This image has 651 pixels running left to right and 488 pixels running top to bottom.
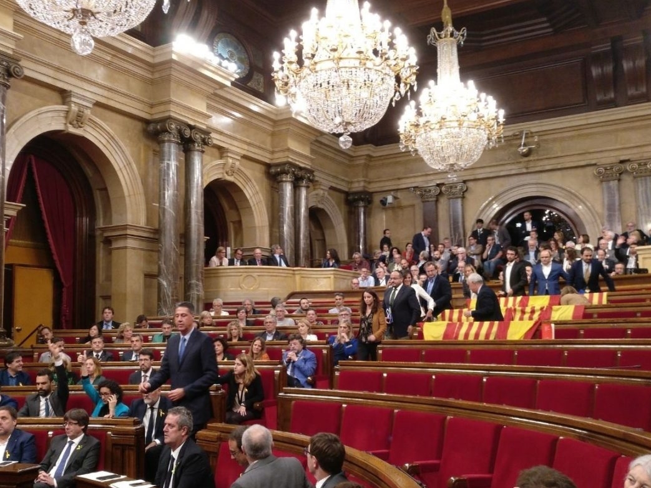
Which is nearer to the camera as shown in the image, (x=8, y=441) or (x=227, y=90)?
(x=8, y=441)

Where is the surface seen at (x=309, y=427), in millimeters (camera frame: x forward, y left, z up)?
(3878, 89, -1040)

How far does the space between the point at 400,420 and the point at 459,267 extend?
24.2 ft

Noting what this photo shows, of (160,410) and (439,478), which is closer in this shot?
(439,478)

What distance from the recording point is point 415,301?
19.9ft

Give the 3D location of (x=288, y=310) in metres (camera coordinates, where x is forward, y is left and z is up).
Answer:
(11.11, 0.60, -1.08)

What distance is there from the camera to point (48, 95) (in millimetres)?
9746

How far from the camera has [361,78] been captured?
7.51 metres

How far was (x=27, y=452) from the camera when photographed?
149 inches

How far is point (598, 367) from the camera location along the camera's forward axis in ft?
13.6

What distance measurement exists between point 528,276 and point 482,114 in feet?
9.11

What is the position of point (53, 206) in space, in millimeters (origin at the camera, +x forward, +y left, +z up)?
(10681, 4285, 591)

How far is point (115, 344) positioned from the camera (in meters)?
7.44

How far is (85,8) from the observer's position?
540 centimetres

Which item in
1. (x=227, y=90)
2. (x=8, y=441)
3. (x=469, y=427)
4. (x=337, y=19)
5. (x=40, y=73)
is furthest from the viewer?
(x=227, y=90)

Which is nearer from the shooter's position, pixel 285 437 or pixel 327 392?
pixel 285 437

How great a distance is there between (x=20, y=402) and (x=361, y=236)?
39.7 ft

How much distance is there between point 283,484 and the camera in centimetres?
269

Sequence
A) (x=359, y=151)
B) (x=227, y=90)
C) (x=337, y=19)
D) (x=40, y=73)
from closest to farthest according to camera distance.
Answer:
(x=337, y=19), (x=40, y=73), (x=227, y=90), (x=359, y=151)

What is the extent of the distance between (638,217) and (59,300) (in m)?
11.2

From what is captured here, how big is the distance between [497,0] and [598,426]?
41.0 ft

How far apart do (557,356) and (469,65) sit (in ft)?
40.9

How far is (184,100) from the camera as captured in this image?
11474 millimetres
